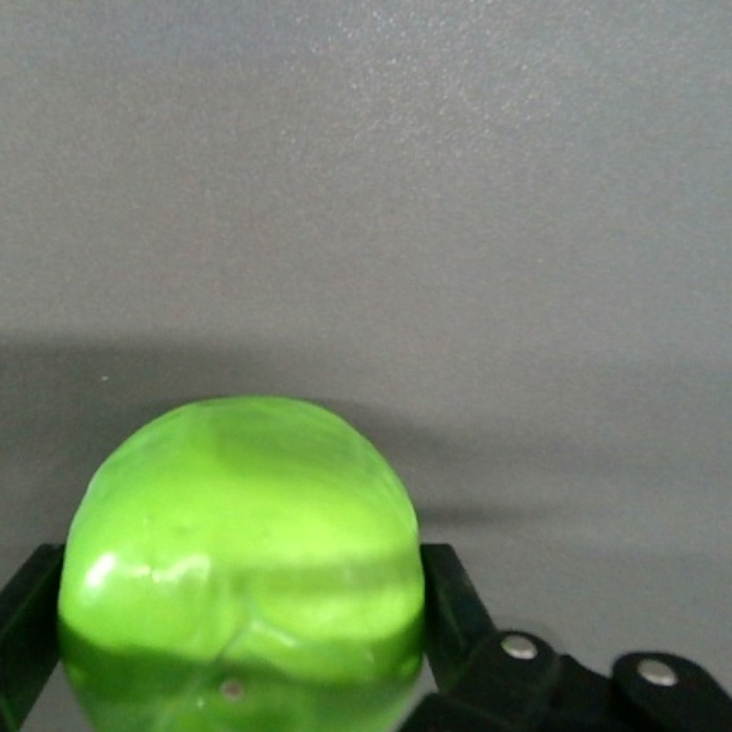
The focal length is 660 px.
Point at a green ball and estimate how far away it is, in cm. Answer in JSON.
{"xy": [243, 589], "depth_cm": 11.4}
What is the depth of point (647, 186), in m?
0.165
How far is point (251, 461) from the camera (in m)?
0.126
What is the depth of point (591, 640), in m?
0.184
